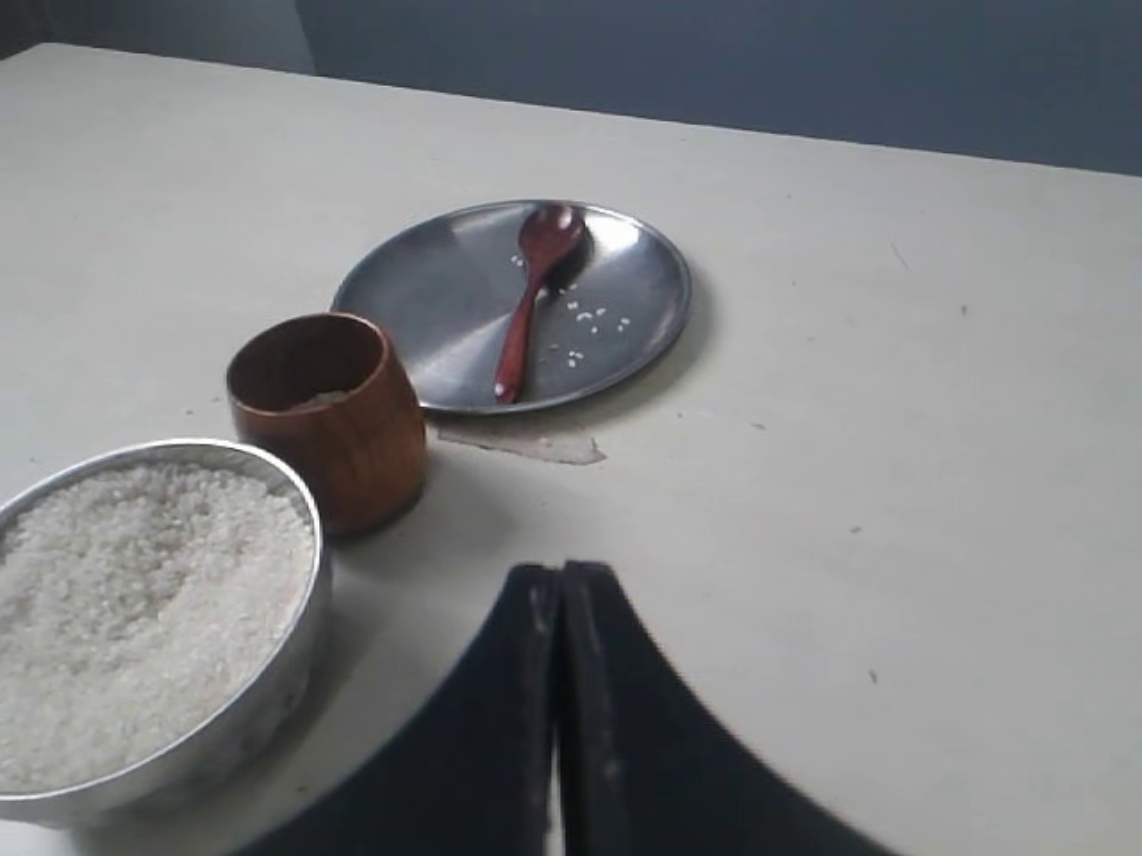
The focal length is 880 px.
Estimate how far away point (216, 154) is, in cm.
68.9
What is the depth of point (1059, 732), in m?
0.288
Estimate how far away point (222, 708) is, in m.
0.250
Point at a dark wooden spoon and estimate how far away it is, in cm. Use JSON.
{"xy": [554, 230], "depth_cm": 52.8}
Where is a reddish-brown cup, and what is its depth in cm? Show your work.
Position in the image: (323, 361)
Endpoints: (282, 323), (381, 520)
Size in pixels = √((381 − 282)² + (520 − 323)²) = 220 px
Actual size ≈ 9.3 cm
Depth = focal length × actual size ÷ size in pixels = 880 × 9.3 ÷ 220 = 37.2 cm
